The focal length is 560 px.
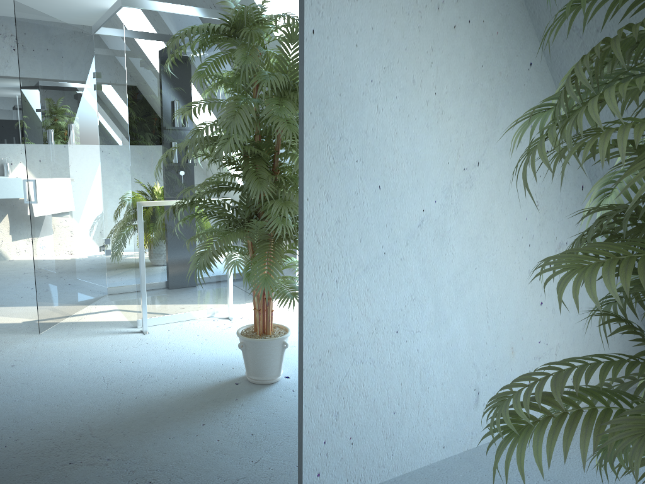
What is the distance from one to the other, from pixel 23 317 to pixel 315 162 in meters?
0.89

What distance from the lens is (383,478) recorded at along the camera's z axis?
205 centimetres

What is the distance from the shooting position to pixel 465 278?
2122 millimetres

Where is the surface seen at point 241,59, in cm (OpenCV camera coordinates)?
(-22, -51, 155)

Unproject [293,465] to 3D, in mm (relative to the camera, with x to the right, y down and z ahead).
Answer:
(-97, 737, 1845)

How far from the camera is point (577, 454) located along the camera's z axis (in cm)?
224

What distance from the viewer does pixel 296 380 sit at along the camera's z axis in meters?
1.80

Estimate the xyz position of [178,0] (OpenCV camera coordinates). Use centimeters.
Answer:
(-37, -62, 144)

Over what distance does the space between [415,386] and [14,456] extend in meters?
1.30

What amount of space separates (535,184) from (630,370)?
4.52 ft

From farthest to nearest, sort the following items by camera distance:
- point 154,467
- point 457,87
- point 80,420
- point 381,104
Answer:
point 457,87, point 381,104, point 154,467, point 80,420

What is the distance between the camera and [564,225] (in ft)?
7.85

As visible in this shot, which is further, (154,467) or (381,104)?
(381,104)

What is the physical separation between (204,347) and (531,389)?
37.0 inches

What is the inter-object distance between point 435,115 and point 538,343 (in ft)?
3.74

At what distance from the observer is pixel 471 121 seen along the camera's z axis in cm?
202

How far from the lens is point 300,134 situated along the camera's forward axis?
1682mm

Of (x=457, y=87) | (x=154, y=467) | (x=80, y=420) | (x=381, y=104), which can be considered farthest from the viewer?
(x=457, y=87)

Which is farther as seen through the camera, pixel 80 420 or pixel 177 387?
pixel 177 387

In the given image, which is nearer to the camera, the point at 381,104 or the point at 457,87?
the point at 381,104

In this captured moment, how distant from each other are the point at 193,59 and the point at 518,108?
1277 millimetres

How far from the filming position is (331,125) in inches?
67.5

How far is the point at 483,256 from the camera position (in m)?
2.15
